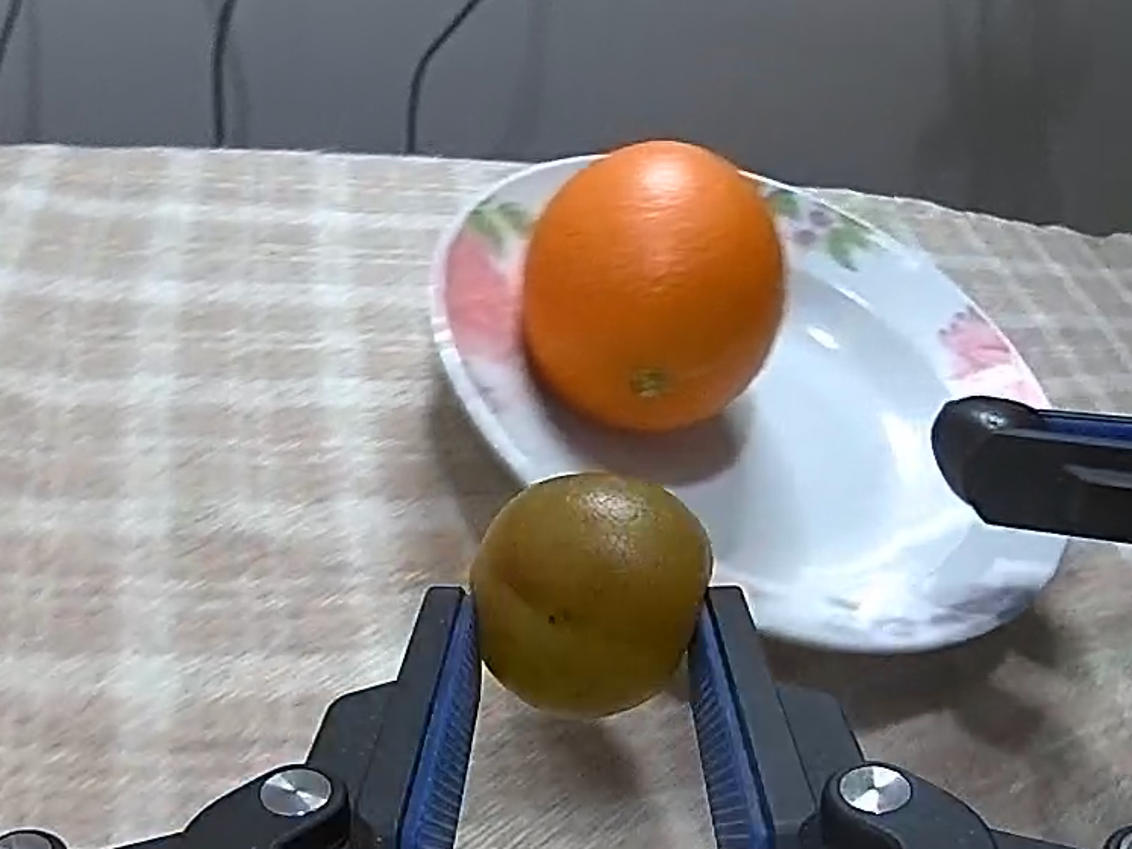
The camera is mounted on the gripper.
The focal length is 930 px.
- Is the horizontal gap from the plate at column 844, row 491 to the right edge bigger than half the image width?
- no
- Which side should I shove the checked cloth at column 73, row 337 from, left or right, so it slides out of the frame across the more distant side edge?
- left
